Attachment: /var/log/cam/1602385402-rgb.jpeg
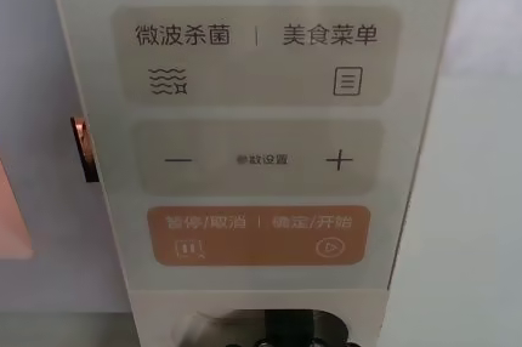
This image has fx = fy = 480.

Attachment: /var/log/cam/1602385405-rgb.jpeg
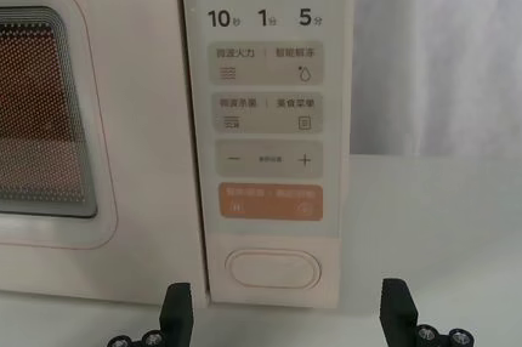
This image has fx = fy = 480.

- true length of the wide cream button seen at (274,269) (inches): 2.3
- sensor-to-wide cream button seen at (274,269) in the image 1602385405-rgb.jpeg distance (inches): 11.4
